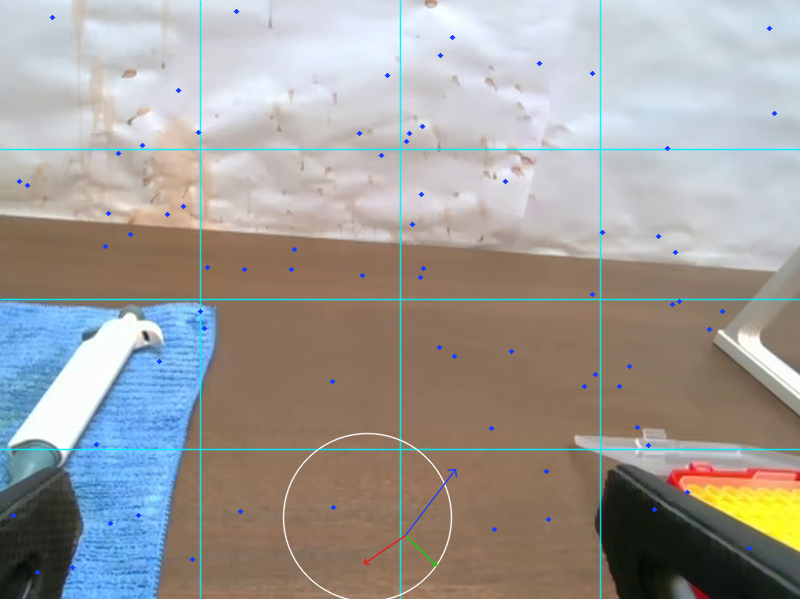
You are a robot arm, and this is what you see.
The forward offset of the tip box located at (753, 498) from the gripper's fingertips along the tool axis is 13.1 cm.
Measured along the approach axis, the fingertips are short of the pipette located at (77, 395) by 18.6 cm.
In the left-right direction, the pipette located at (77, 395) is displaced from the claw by 16.3 cm to the left.
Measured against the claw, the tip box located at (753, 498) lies right.
